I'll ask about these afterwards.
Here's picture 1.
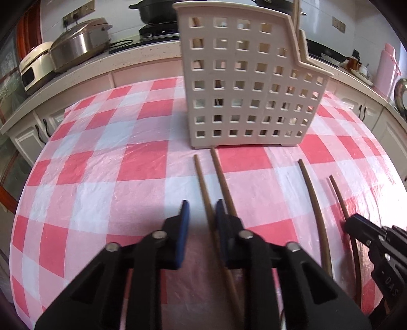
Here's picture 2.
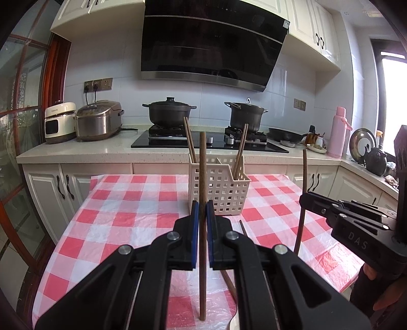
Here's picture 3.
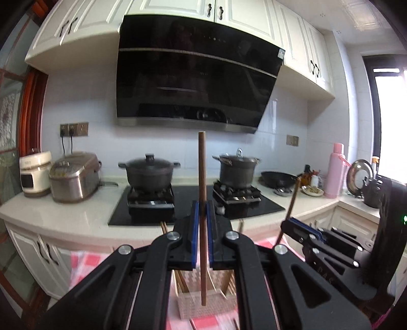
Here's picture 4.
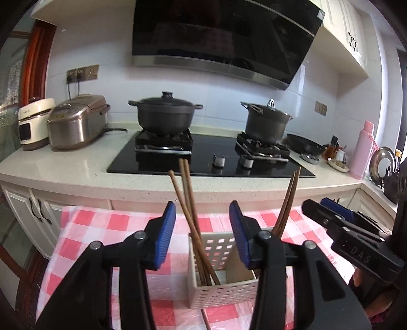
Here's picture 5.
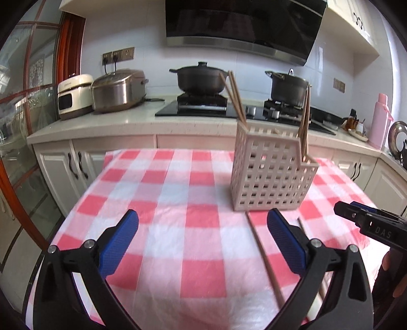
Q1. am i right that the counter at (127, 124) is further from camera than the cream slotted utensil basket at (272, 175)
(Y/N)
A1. Y

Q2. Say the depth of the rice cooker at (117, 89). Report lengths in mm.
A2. 565 millimetres

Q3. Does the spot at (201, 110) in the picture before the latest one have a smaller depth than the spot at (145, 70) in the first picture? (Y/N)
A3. N

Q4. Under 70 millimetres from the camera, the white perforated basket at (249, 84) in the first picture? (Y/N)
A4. N

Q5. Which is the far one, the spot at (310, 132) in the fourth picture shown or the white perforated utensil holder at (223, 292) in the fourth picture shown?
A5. the spot at (310, 132) in the fourth picture shown

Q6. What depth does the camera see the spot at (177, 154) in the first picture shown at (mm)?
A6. 173 millimetres

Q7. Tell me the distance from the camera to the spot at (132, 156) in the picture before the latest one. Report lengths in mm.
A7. 491 millimetres

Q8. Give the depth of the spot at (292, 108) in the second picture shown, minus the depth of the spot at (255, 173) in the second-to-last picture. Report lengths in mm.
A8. 736 millimetres

